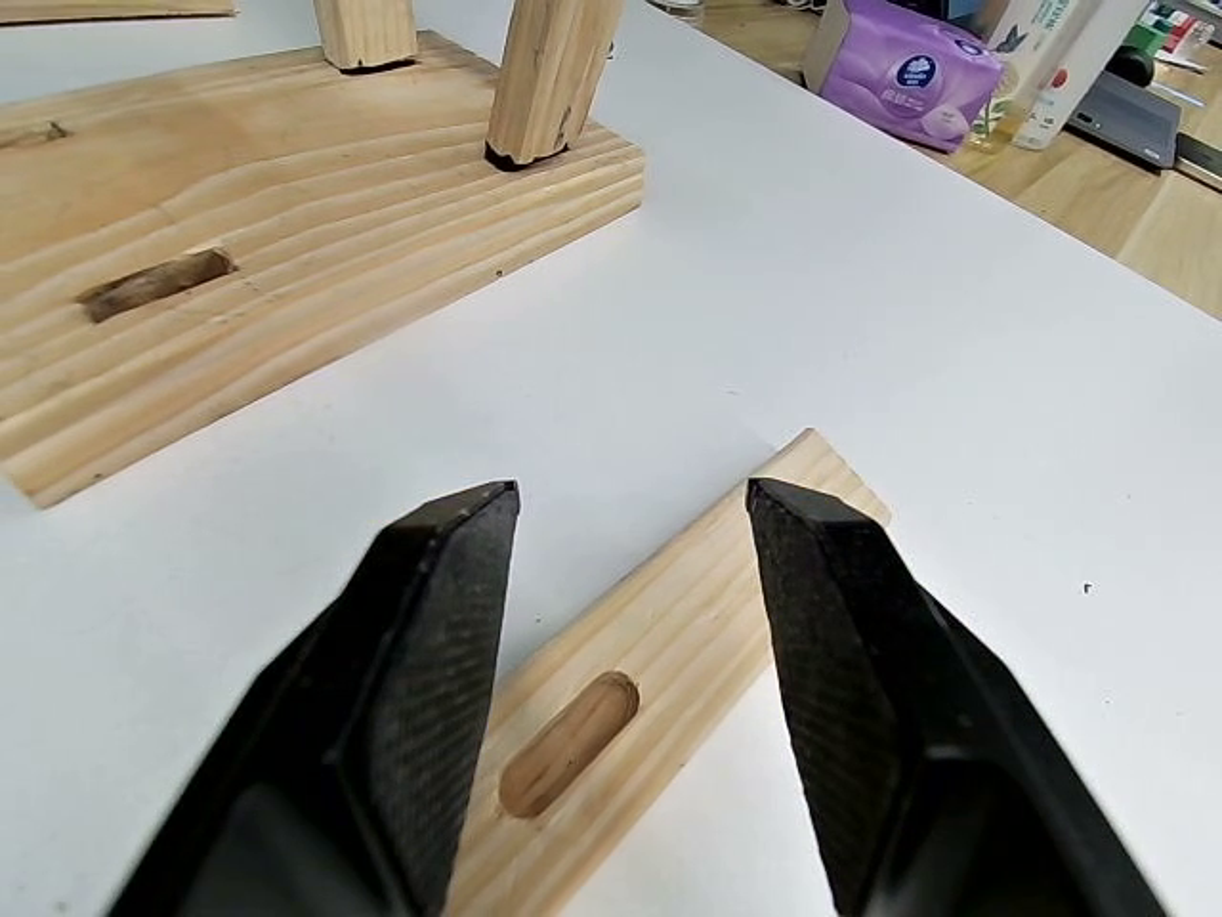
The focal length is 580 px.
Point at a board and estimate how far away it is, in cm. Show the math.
Location: (596, 725)
Edges: (541, 652), (679, 770)
Span in pixels = √((679 - 541)² + (770 - 652)²) = 182 px
Physical span ≈ 3.8 cm
Depth = focal length × physical span / span in pixels = 580 × 3.8 / 182 = 12.1 cm
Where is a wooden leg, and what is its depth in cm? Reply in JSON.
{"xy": [558, 46], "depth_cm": 19.4}
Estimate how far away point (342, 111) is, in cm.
22.9
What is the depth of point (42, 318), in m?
0.139
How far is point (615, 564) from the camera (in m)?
0.156
